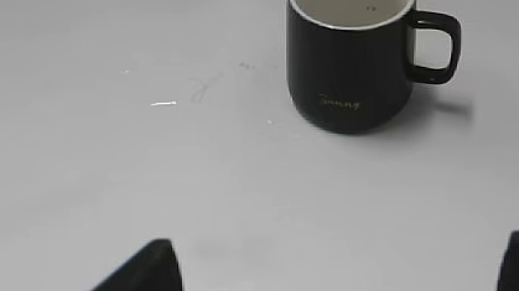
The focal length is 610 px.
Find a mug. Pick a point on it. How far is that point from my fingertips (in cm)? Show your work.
Where the fingertips would meet: at (343, 284), depth ~ 12.1 cm
Mug: at (364, 79), depth ~ 37.3 cm
Ahead = object depth - fingertip depth = 37.3 - 12.1 = 25.2 cm
Right of the fingertips ~ 1.1 cm
Down from the fingertips ~ -7.3 cm
Straight-line distance = sqrt(ahead**2 + right**2 + down**2) = sqrt(25.2**2 + 1.1**2 + (-7.3)**2) = 26.3 cm
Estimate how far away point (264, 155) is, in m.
0.402
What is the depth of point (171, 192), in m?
0.383
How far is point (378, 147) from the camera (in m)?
0.407
